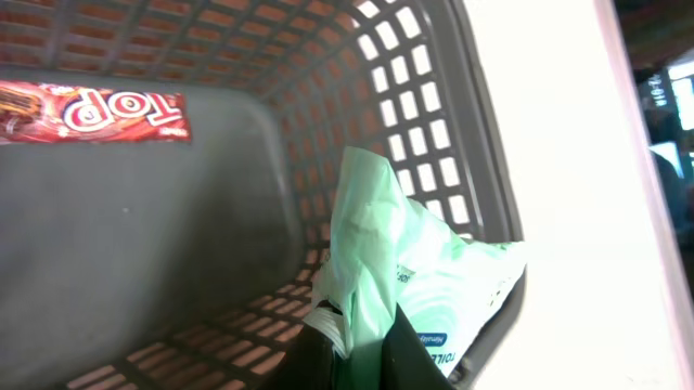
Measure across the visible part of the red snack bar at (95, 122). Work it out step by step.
Actual size: about 4.2 cm
Edge pixels: (95, 89), (95, 141)
Size in the image = 141 - 89 = 52 px
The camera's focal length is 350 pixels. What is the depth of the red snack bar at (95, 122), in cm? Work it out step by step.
Depth = focal length * actual size / size in the image = 350 * 4.2 / 52 = 28.3 cm
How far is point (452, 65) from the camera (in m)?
0.30
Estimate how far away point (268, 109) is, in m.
0.43
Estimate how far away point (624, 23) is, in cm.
46.6
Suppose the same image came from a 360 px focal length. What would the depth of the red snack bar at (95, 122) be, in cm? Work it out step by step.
Depth = focal length * actual size / size in the image = 360 * 4.2 / 52 = 29.1 cm
